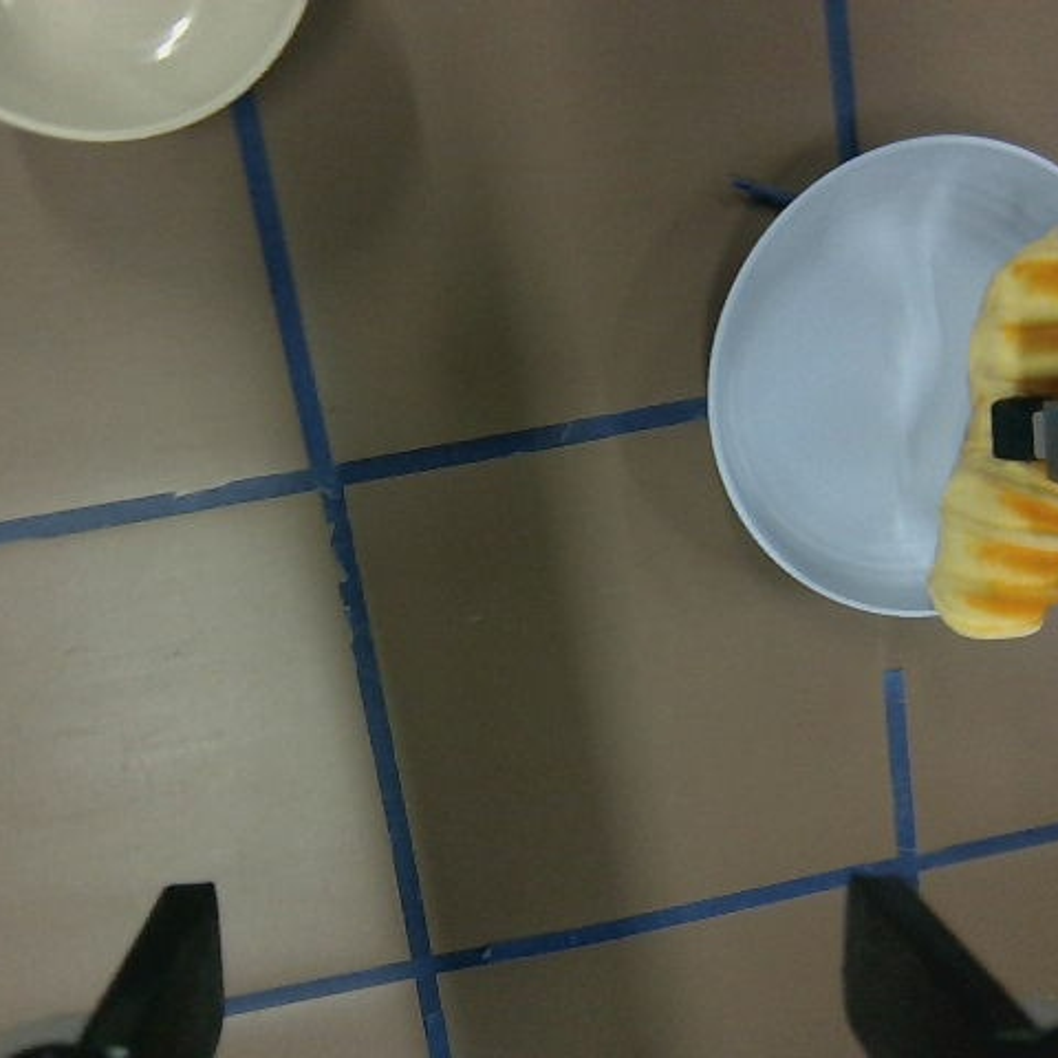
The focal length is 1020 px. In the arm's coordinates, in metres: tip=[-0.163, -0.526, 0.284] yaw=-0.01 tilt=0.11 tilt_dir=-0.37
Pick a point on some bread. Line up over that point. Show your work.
Bread: at (1045, 336)
Going straight down, the gripper lands at: (410, 565)
Gap right in the picture ≈ 0.215 m
Gap up in the picture ≈ 0.091 m
Picture right, in the arm's axes = (cos(yaw), sin(yaw)) = (cos(-0.01), sin(-0.01)) = (1.000, -0.010)
Picture up, in the arm's axes = (-sin(yaw), cos(yaw)) = (0.010, 1.000)
Move = gap right × picture right + gap up × picture up = 0.215 × (1.000, -0.010) + 0.091 × (0.010, 1.000) = (0.216, 0.089) m
Target = tip + move = (-0.163, -0.526) + (0.216, 0.089) = (0.053, -0.437) m
Length of the move = √(0.216² + 0.089²) = 0.234 m
Lined up before the move (within 0.02 m)? 0.234 ≥ 0.02, so no
